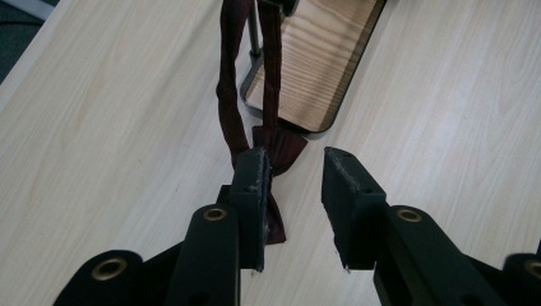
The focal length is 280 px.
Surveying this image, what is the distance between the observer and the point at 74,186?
0.982 ft

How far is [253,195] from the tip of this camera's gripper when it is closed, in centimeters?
4.0

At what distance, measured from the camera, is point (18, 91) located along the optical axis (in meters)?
0.328

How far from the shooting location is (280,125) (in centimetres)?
28.7

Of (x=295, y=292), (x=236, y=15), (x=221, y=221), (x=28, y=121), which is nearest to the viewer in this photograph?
(x=221, y=221)

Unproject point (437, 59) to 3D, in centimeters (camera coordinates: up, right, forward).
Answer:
(10.4, 18.7, 30.6)

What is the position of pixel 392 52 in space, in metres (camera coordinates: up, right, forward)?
(0.113, 0.139, 0.310)

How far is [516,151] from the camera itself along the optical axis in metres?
0.281

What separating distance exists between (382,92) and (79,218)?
35.3cm

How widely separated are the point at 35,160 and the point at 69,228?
9.1 centimetres

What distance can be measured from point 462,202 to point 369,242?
0.257 m

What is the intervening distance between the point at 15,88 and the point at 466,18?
21.08 inches

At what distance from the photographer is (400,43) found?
0.312m

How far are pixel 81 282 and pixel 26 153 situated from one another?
0.353 meters

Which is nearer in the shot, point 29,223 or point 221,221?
point 221,221

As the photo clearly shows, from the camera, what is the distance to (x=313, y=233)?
27.5cm

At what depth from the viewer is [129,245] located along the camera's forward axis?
28.3 cm

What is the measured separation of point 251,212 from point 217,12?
1.061 ft

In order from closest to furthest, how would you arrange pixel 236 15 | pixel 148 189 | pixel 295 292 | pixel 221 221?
1. pixel 221 221
2. pixel 236 15
3. pixel 295 292
4. pixel 148 189

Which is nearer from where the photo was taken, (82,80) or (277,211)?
(277,211)

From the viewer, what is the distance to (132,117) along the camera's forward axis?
0.312 meters

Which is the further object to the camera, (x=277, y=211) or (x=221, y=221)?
(x=277, y=211)

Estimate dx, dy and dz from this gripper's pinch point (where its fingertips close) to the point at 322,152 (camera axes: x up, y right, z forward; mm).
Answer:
(7, 45, 179)

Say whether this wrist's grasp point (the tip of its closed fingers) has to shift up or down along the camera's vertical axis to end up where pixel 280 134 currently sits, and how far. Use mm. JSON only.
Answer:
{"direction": "up", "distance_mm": 25}

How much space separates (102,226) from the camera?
0.947 feet

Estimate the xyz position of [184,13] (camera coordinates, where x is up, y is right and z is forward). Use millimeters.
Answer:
(170, -104, 336)

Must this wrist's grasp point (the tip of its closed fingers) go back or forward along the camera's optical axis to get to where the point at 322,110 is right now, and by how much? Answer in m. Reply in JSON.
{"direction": "forward", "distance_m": 0.179}
